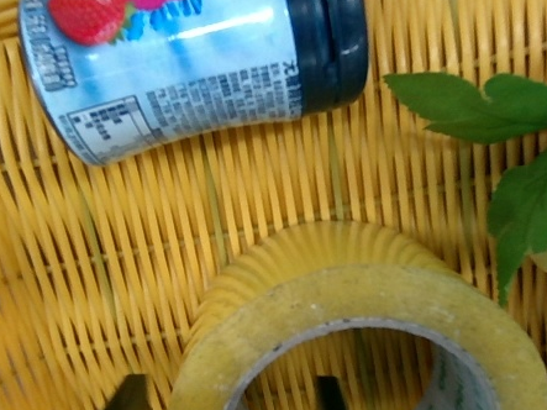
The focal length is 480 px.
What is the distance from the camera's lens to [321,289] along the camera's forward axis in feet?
0.400

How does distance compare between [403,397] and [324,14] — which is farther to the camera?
[403,397]

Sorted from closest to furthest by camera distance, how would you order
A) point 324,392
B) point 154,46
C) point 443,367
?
point 154,46, point 324,392, point 443,367

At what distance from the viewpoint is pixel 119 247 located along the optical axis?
0.568 feet

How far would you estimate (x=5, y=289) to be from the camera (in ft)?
0.536

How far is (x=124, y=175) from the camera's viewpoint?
166 mm

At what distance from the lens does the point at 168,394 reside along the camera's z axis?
0.184 meters

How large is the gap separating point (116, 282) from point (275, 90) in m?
0.097

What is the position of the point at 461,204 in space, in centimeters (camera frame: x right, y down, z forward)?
(6.6, 0.0, 16.8)

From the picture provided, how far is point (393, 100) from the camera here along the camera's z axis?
0.161 metres

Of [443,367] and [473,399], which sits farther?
[443,367]

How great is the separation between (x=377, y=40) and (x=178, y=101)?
2.92 inches

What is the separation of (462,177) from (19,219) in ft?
0.510

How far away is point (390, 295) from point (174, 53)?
0.260 feet

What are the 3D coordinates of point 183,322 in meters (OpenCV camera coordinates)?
(-0.034, 0.044, 0.176)

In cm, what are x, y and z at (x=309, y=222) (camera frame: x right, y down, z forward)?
(1.2, 0.6, 16.8)

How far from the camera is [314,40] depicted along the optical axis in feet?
0.364

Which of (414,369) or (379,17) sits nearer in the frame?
(379,17)

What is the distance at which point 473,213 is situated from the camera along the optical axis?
0.168 meters

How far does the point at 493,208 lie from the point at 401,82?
59 mm

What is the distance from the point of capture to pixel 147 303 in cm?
17.4

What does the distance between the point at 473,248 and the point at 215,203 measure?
0.093m

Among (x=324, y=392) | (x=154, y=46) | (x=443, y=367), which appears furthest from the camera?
(x=443, y=367)
